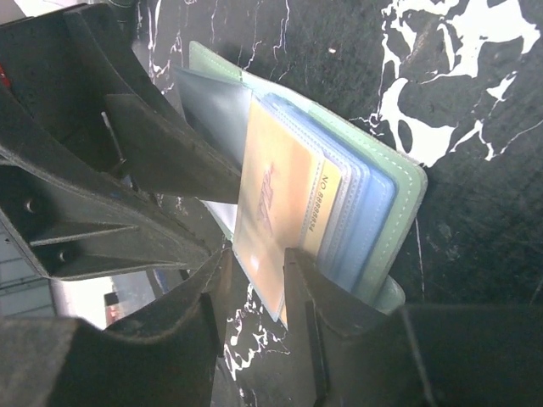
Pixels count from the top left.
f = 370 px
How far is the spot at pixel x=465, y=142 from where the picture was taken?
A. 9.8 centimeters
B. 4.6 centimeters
A.
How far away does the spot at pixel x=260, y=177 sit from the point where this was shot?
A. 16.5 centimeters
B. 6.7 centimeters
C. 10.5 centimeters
A.
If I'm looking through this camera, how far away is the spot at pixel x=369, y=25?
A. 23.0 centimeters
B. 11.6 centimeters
B.
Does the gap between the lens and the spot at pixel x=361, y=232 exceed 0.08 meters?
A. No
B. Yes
B.
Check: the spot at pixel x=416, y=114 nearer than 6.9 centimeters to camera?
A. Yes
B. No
B.
